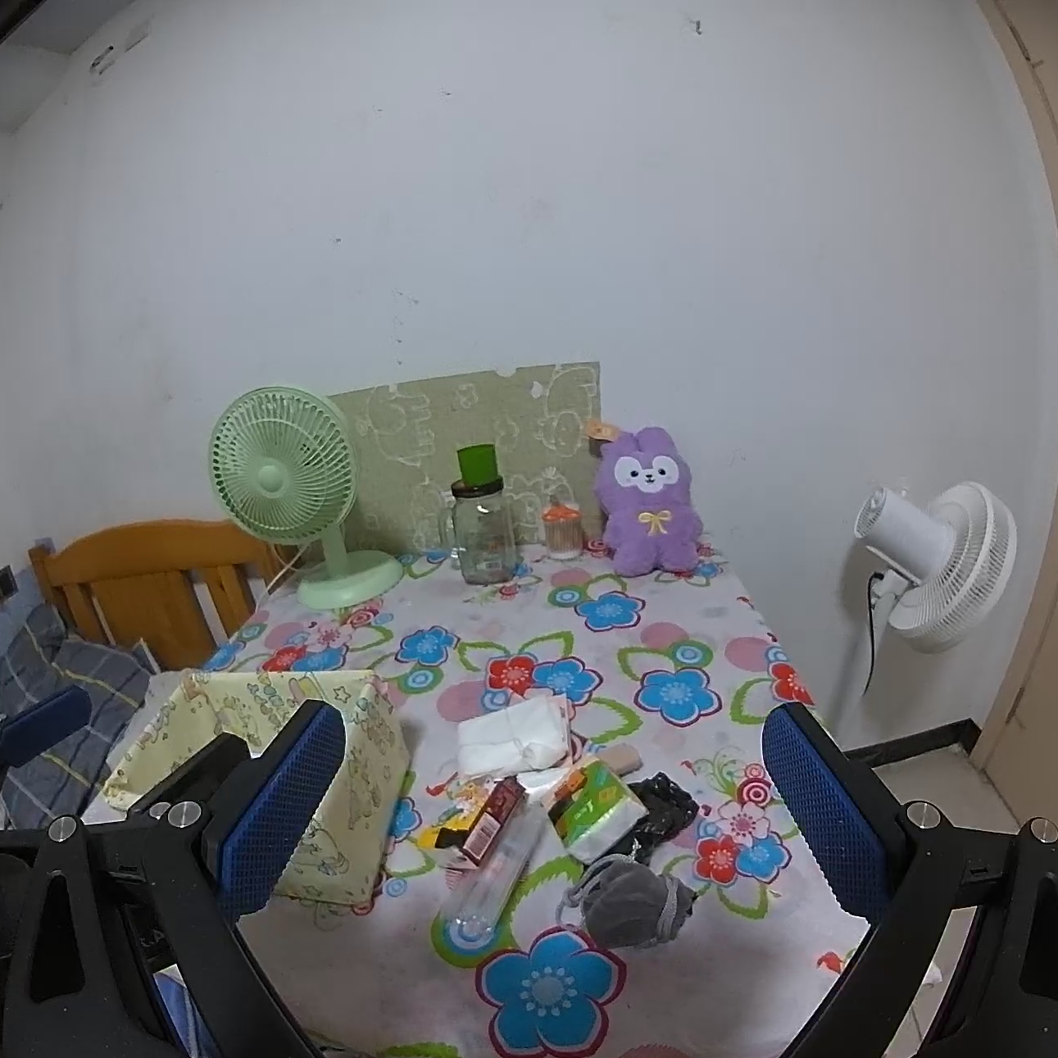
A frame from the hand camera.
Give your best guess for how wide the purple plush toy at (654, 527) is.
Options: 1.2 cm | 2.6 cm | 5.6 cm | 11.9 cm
11.9 cm
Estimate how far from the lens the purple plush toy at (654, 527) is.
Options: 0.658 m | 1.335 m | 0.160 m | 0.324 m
0.658 m
